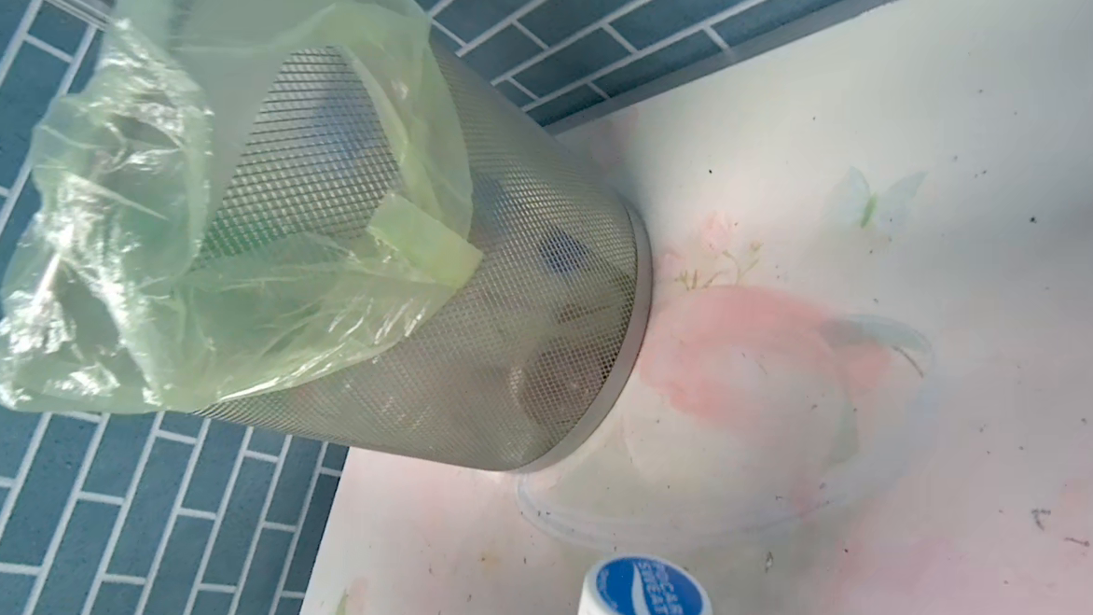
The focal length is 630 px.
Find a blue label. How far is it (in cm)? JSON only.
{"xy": [647, 588], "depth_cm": 14.7}
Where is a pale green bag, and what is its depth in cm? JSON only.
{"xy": [144, 324], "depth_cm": 20.0}
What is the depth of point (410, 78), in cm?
26.3
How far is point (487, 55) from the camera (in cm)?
54.5
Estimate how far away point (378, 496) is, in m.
0.595
